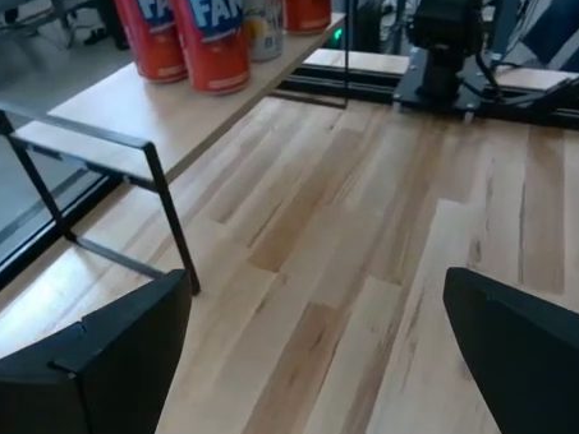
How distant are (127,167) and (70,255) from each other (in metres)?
0.202

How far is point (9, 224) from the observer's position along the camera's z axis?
185.5 centimetres

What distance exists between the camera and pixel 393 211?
0.493m

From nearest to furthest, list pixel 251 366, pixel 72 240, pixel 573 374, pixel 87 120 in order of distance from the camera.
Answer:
pixel 573 374 < pixel 251 366 < pixel 87 120 < pixel 72 240

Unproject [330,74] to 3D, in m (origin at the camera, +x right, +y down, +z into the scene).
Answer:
(0.072, -0.253, 0.735)

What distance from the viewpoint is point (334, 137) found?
0.619m

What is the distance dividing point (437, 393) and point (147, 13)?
434 millimetres

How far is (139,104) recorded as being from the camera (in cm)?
42.8

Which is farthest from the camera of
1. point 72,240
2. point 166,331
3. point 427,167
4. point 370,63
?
point 370,63

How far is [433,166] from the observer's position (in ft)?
1.797

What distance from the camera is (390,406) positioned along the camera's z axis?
1.081 ft

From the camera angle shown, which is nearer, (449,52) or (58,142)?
(58,142)

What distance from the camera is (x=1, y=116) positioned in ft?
1.271

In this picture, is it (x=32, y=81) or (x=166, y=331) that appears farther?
(x=32, y=81)

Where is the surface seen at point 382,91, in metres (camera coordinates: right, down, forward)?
(0.152, -0.206, 0.678)

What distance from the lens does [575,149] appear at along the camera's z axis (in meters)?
0.550

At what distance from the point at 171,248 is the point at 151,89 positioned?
178 millimetres

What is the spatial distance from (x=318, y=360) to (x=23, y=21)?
3916 mm

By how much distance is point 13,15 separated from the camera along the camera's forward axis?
319.8cm

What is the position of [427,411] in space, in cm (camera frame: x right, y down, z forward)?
(10.8, 15.3, 32.4)

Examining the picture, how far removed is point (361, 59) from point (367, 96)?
0.144 metres

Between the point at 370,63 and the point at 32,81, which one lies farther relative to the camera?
the point at 32,81

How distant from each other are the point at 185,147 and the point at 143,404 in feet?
0.997
